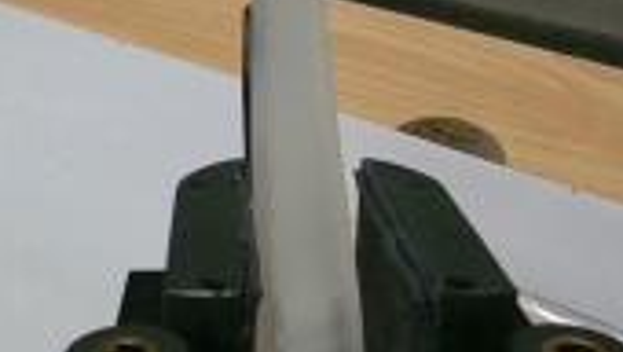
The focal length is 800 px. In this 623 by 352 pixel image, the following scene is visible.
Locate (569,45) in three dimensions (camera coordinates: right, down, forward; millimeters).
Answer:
(416, -212, 1341)

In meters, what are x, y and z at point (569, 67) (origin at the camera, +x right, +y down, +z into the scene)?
(0.112, -0.047, 0.360)

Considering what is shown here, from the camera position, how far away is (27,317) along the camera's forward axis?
0.253 meters

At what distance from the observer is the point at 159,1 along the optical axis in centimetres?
41.4

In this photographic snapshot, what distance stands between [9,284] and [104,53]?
127 millimetres

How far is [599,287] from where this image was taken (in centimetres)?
25.6

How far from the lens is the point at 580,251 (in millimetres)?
266

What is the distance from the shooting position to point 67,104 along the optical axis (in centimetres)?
32.8

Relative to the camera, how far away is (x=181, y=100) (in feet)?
1.070

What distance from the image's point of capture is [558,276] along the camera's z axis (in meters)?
0.259

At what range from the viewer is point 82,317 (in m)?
0.253

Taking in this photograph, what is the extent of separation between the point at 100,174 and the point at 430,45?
167 millimetres

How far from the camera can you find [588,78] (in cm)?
35.5

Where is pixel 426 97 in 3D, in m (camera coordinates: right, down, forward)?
(0.049, -0.034, 0.352)
